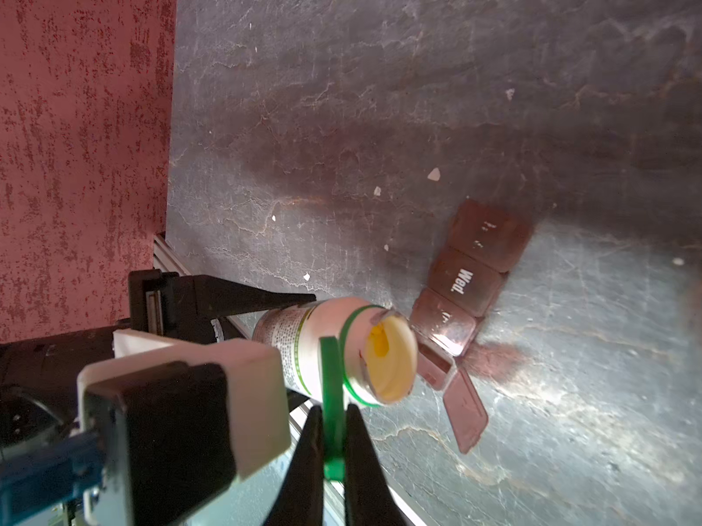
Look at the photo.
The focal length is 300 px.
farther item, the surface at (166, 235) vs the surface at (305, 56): the surface at (166, 235)
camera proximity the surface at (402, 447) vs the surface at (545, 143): the surface at (545, 143)
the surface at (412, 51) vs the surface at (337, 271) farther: the surface at (337, 271)
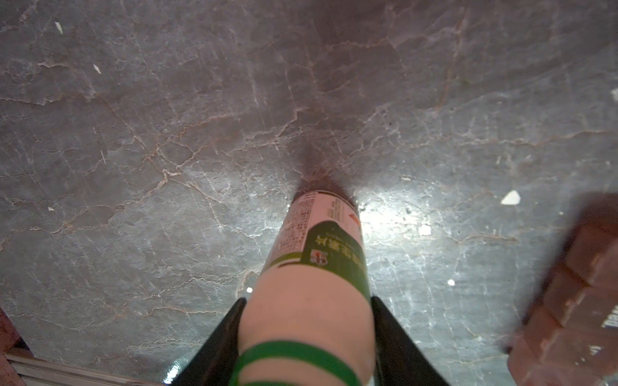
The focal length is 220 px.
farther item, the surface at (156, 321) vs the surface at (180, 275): the surface at (156, 321)
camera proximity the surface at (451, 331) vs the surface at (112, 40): the surface at (112, 40)
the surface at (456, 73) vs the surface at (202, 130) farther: the surface at (202, 130)
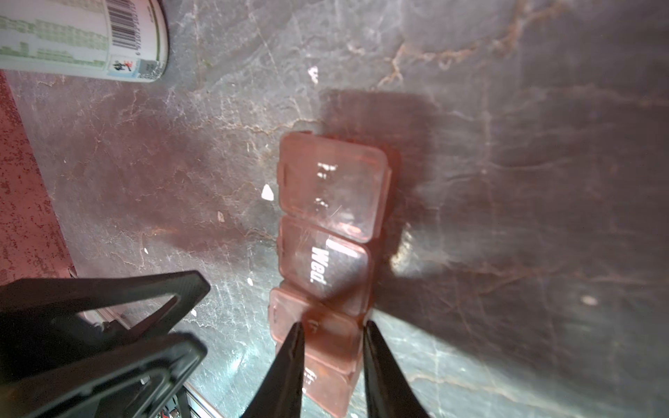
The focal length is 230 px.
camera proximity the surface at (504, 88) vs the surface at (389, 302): the surface at (504, 88)
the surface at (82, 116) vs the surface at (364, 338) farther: the surface at (82, 116)
